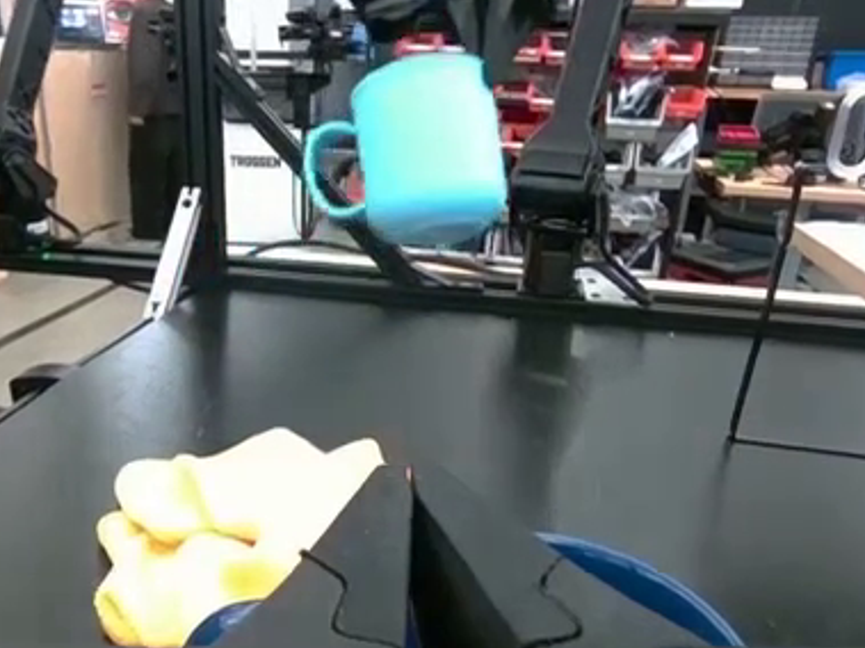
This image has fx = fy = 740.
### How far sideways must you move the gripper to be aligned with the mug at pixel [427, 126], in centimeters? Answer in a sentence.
Laterally, the mug at pixel [427, 126] lies away from the gripper tips by 4.2 centimeters to the right.

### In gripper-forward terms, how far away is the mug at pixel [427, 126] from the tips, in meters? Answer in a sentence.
The approach-axis offset between the TCP and the mug at pixel [427, 126] is 0.343 meters.

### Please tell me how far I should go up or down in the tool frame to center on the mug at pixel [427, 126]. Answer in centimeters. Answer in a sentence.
For the arm to point straight at the mug at pixel [427, 126], its up/down shift in gripper coordinates is 3.5 centimeters up.

